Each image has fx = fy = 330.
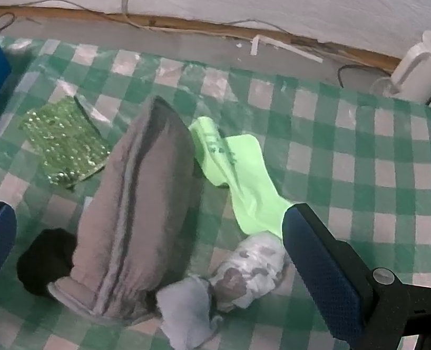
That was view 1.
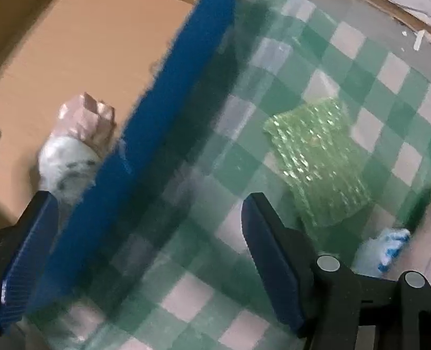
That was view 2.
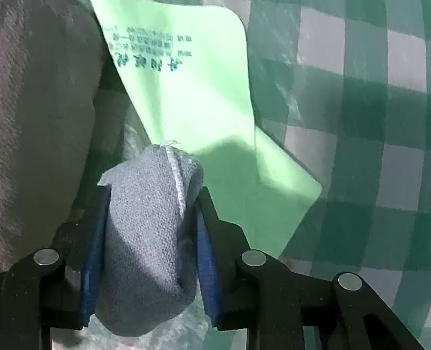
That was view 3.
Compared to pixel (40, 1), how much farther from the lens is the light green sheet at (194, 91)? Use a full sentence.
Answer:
The depth gap between pixel (40, 1) and the farther light green sheet at (194, 91) is 0.048 m.
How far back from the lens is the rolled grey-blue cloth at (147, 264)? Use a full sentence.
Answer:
Measured from the camera, the rolled grey-blue cloth at (147, 264) is 0.095 m away.
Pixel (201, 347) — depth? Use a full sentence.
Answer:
The estimated depth of pixel (201, 347) from the camera is 0.161 m.
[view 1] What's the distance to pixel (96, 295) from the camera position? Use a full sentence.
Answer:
Seen from the camera, pixel (96, 295) lies at a depth of 0.221 m.
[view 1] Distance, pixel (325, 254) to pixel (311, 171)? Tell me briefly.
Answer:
The straight-line distance between pixel (325, 254) and pixel (311, 171) is 0.299 m.
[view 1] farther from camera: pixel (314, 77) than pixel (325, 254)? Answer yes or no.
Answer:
yes
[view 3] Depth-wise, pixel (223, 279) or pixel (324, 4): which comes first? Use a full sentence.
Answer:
Comparing how far pixel (223, 279) and pixel (324, 4) are from the camera, the nearer is pixel (223, 279).
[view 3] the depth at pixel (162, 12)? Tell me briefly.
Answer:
The distance between the lens and pixel (162, 12) is 0.162 m.
